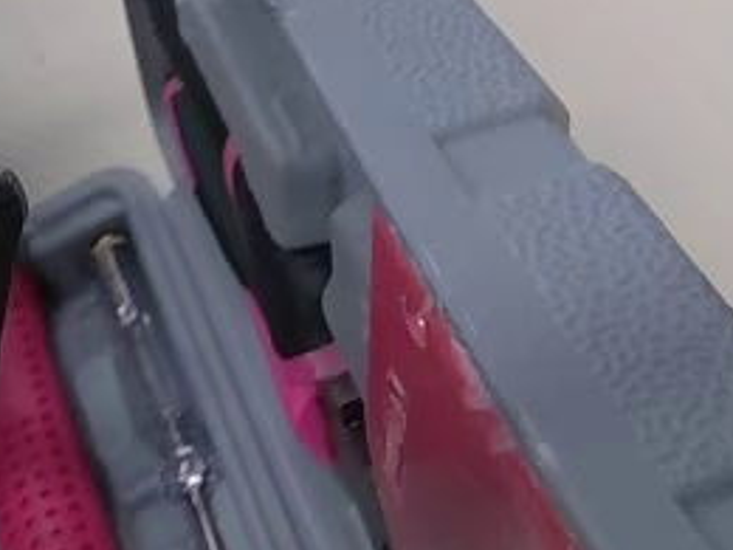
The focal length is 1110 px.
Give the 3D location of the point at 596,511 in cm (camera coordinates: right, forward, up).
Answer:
(1.5, 7.5, -1.5)

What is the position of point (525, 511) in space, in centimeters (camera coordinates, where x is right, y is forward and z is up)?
(1.1, 8.1, -1.6)

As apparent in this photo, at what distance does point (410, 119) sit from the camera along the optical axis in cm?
10.3

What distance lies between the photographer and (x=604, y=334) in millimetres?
86

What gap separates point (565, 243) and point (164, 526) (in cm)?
15.4

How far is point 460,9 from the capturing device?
0.116 metres

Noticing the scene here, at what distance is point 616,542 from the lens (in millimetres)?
73

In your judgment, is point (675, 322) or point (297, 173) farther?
point (297, 173)

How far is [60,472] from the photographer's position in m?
0.231

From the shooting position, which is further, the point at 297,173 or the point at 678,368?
the point at 297,173

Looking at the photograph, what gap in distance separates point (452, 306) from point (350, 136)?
0.073ft

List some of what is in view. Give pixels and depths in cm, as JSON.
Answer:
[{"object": "lid", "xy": [542, 300], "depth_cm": 8.8}]

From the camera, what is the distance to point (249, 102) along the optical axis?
12.2 cm

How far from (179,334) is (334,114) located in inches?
5.93

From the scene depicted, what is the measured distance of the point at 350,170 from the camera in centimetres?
10.8

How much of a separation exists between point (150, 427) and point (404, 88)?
15.1 cm

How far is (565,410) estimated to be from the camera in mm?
81

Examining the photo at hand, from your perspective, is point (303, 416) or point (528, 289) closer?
point (528, 289)
